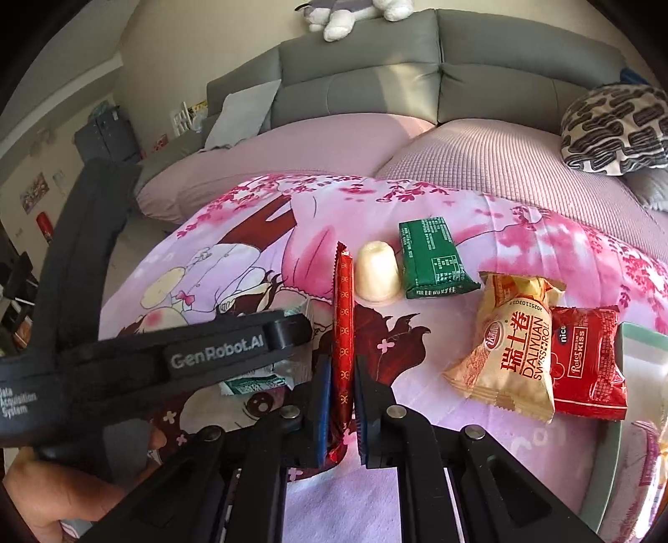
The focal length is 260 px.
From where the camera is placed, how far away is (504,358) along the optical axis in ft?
0.34

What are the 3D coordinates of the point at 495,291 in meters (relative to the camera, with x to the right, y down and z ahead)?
(0.101, -0.002, 0.144)

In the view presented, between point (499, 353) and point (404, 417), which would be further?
point (499, 353)

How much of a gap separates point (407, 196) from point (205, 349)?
27.3 cm

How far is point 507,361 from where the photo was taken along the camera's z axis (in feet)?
0.33

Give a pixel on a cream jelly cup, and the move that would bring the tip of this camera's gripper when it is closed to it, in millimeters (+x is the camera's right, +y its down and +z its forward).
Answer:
(376, 271), offset (26, -53, 48)

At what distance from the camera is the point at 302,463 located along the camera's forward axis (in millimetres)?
65

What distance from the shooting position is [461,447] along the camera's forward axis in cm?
6.2

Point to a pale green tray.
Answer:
[634,335]

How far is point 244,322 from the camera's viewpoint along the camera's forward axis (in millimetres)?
82

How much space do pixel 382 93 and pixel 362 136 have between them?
33.5 centimetres

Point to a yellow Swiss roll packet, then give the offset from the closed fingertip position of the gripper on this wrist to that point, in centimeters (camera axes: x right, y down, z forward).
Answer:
(509, 354), offset (8.1, -0.8, -2.8)

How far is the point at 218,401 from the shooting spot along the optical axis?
160 millimetres

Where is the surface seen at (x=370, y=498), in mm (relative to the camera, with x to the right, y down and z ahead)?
(17, 105, 102)

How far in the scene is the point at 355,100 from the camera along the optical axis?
72.7 centimetres

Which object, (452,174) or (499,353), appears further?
(452,174)

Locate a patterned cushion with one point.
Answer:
(618, 129)

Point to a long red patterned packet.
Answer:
[343, 316]

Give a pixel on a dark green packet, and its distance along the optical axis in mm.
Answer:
[434, 258], 176 mm

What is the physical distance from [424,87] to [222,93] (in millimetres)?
1266

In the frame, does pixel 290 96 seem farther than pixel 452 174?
Yes

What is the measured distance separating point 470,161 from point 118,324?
21.30 inches

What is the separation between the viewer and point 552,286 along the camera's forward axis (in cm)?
12.4
